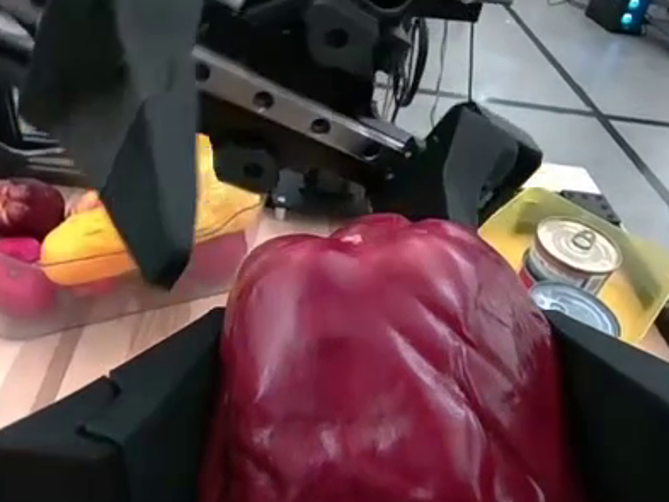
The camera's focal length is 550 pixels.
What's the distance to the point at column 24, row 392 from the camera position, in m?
0.430 metres

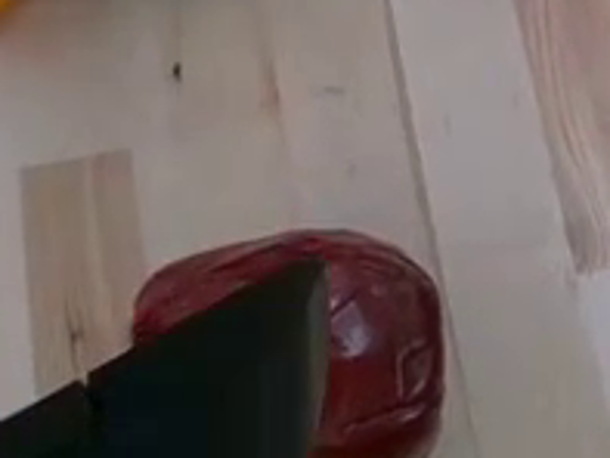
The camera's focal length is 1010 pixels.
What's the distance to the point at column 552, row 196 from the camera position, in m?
0.336 metres

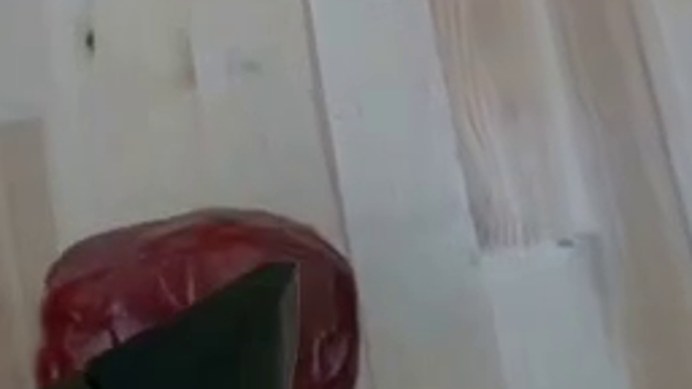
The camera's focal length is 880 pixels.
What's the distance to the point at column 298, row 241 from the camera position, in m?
0.247 metres

